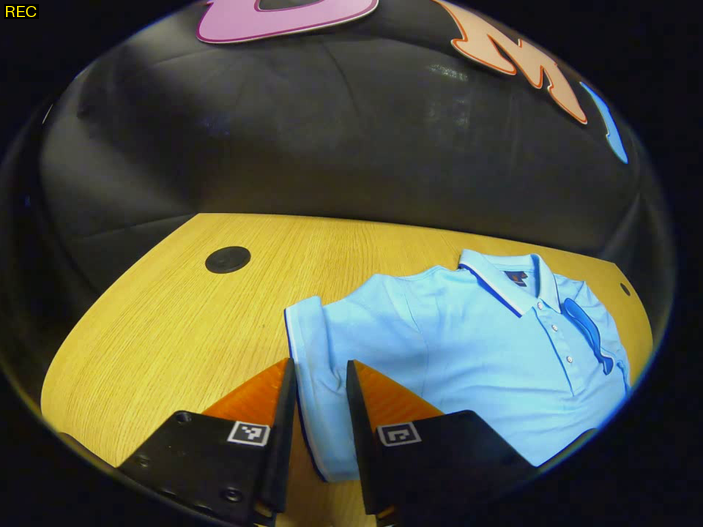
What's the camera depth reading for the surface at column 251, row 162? About 27.6 centimetres.
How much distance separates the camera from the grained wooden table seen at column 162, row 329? About 15.2 centimetres.
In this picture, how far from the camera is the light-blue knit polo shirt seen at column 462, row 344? About 17.2 centimetres.
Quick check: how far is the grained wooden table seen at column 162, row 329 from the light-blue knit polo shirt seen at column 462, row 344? About 26.4 centimetres.
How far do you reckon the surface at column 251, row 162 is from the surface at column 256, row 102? About 10.1 centimetres.
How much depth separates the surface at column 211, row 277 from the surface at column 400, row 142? About 4.0 centimetres.
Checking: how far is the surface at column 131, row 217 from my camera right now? About 28.0 centimetres.
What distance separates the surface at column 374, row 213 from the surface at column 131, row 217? About 43.7 centimetres.
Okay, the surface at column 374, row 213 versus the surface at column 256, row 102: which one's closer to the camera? The surface at column 256, row 102.
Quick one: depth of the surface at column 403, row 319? About 19.1 centimetres.
